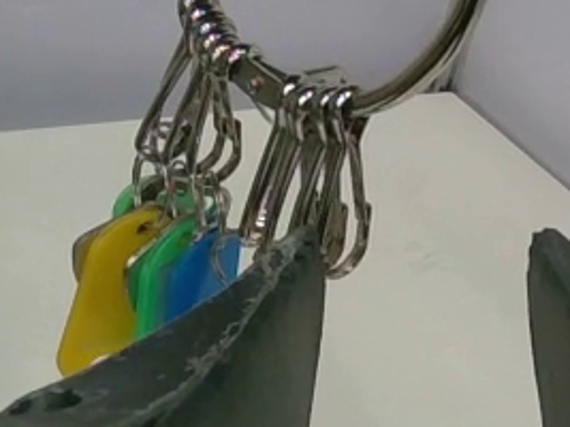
measured depth of the point at <483, 129> ... 94.4 cm
nearer the camera, the point at <77, 176> or the point at <210, 231> ... the point at <210, 231>
the point at <77, 7> camera distance ... 79.5 cm
distance from camera to the point at <402, 22> ... 97.5 cm
the point at <551, 338>/the point at <483, 383> closer to camera ... the point at <551, 338>
Euclidean the point at <483, 129>–the point at <402, 22> ... 16.2 cm
